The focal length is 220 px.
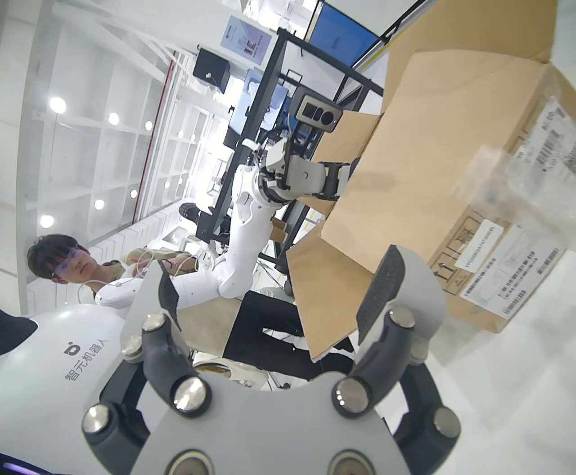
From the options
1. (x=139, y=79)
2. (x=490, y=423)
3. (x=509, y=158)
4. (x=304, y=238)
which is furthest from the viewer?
(x=139, y=79)

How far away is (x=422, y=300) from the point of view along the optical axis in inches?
2.97

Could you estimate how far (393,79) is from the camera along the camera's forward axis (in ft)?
1.19

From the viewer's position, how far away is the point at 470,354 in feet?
0.89

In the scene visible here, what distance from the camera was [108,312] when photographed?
16.45 inches

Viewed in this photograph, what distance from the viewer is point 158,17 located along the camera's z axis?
2672 mm

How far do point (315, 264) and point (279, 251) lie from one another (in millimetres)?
651

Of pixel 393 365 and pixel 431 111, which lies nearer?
pixel 393 365

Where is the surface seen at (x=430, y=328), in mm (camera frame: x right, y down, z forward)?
(51, 31, 74)

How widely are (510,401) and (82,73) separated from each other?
5.18 metres

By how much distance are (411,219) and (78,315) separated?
1.756 ft

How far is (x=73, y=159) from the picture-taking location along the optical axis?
353.2cm

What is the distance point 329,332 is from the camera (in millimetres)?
247

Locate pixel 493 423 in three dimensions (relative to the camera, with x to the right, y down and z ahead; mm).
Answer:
(235, 206, 217)

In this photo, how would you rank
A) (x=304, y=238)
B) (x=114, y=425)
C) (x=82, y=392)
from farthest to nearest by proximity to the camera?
(x=304, y=238) → (x=82, y=392) → (x=114, y=425)

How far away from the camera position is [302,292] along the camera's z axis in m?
0.34

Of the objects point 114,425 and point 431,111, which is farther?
point 431,111

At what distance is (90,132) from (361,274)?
5209 millimetres

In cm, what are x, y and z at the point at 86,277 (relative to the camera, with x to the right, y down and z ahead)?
(-78.8, 15.8, 84.2)

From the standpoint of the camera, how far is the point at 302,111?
0.28 metres

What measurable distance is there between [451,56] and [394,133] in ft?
0.33

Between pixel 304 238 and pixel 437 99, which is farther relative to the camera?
pixel 304 238

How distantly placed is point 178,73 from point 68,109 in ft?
7.25
